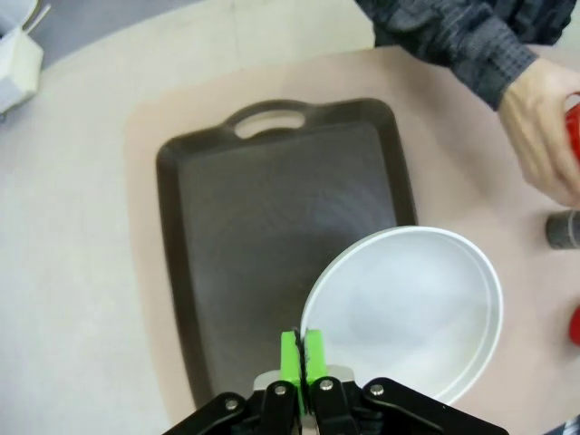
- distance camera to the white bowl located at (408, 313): 0.159 metres
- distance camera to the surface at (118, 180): 1.318 metres
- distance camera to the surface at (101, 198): 1.323 metres
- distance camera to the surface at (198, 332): 0.374 metres
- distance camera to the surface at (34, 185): 1.388 metres
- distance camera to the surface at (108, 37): 1.415 metres
